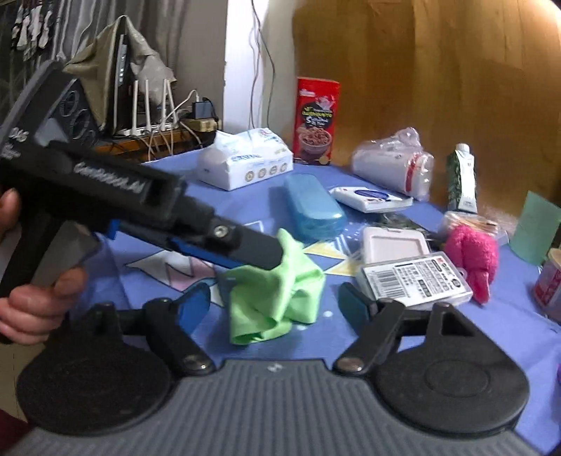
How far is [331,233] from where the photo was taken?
266 mm

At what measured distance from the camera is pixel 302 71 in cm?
60.1

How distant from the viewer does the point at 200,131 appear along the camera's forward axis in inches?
24.53

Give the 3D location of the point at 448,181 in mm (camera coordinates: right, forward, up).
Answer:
(312, 383, 75)

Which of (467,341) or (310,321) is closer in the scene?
(467,341)

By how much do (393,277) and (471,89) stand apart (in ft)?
1.376

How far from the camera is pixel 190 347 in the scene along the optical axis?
0.061 meters

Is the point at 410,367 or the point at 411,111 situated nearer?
the point at 410,367

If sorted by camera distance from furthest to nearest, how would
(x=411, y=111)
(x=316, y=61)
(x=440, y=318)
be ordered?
1. (x=316, y=61)
2. (x=411, y=111)
3. (x=440, y=318)

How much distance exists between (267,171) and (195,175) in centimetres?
12.8

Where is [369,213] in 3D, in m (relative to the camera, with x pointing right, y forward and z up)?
(0.130, 0.337, 0.013)

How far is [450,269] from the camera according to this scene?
188 millimetres

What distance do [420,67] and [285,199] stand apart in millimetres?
397

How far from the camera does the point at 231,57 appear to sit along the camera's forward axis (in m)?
0.589

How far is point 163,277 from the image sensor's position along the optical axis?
0.213m

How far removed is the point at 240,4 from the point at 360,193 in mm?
632

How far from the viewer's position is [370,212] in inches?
13.35

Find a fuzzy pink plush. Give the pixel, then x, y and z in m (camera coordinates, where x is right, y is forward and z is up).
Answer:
(473, 256), at (0.188, 0.189, -0.032)
